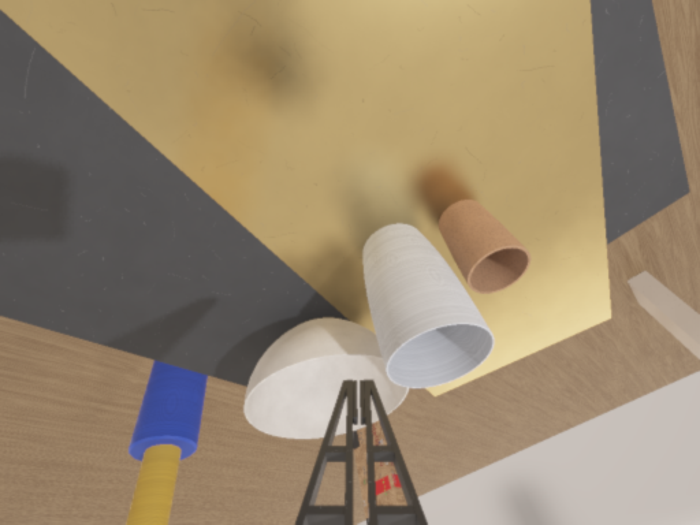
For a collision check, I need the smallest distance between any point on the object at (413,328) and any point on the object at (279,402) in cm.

2.3

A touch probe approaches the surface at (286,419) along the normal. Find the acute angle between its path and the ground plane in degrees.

14

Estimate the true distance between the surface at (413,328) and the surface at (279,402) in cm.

24.5

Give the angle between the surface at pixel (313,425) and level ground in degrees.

81

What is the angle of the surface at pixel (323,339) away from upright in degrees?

14

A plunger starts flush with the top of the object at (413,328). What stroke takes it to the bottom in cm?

12.2

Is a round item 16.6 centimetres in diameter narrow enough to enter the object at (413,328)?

no

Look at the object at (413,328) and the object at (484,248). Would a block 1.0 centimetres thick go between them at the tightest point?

no

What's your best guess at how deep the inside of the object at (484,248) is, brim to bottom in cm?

6.9

